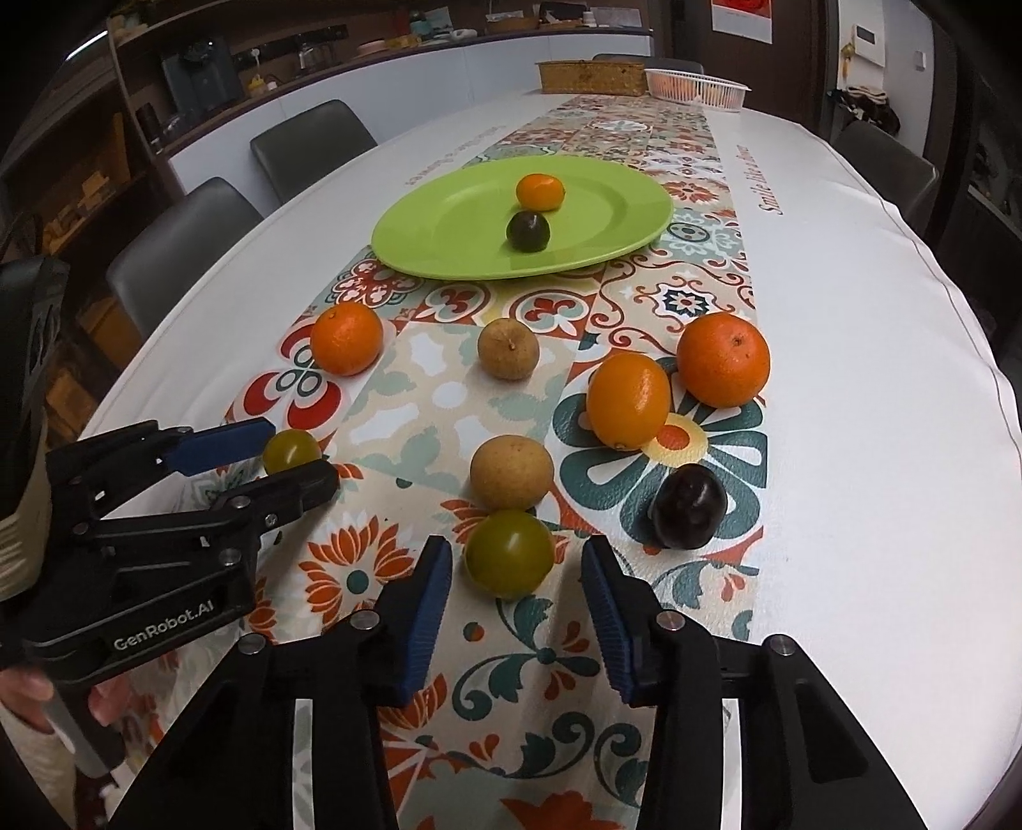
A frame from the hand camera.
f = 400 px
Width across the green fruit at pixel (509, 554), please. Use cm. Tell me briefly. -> About 2.6 cm across.
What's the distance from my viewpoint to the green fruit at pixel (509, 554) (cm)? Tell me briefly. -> I'd say 11.5 cm.
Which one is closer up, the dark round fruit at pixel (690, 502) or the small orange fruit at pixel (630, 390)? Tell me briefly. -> Closer: the dark round fruit
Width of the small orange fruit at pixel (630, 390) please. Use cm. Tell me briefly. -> That'd be about 3.1 cm.
